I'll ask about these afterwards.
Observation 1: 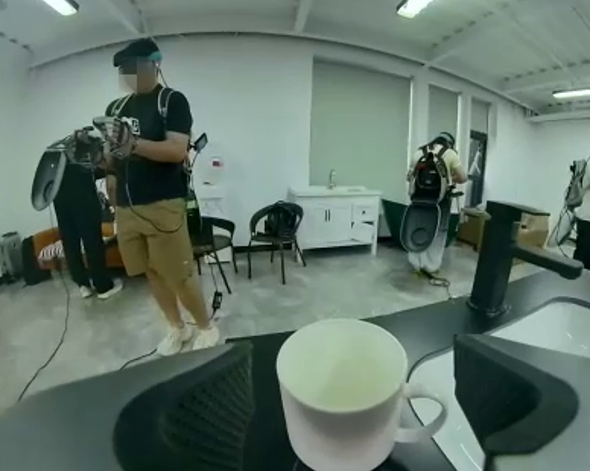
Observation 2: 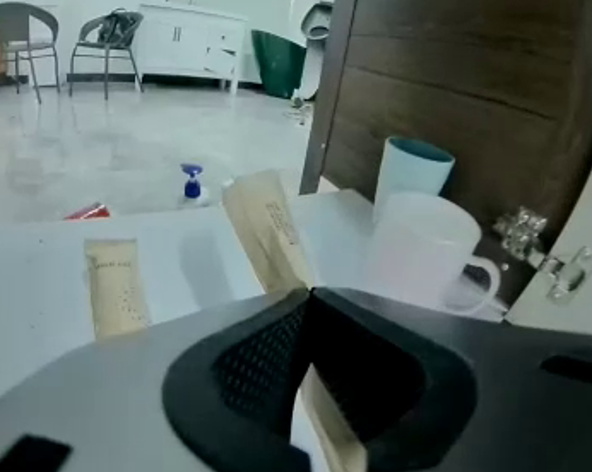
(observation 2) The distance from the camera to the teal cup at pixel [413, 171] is 25 centimeters.
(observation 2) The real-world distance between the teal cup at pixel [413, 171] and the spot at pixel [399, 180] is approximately 2 centimeters.
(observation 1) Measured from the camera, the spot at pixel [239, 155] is 265 centimeters away.
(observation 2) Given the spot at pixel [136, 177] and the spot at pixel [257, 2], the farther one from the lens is the spot at pixel [257, 2].
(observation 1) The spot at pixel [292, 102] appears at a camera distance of 258 centimeters.
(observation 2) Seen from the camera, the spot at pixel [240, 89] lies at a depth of 252 centimeters.
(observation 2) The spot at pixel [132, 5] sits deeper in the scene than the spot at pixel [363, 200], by 121 centimeters.
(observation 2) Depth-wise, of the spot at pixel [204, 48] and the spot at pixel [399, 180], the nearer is the spot at pixel [399, 180].
